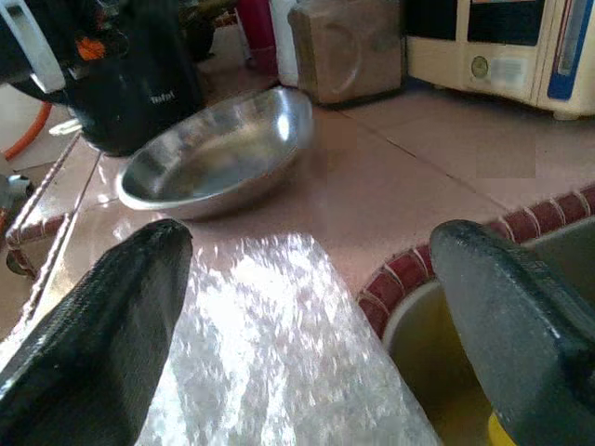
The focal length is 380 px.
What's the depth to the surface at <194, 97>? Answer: 43.5 cm.
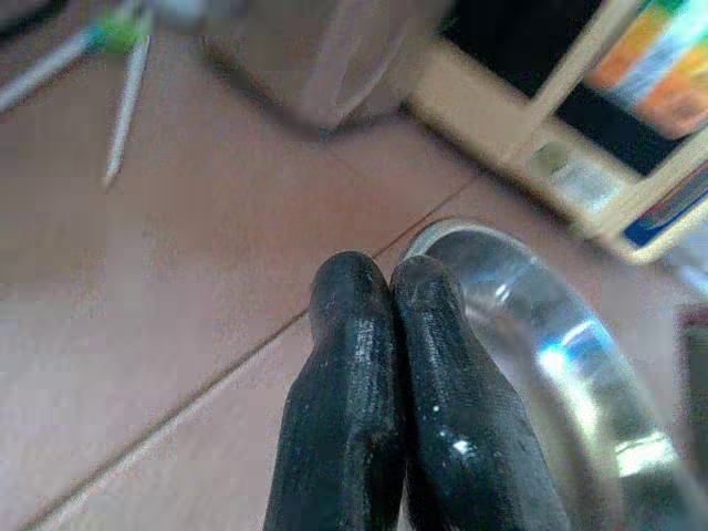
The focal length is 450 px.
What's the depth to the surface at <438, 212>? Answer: 28.7 cm.
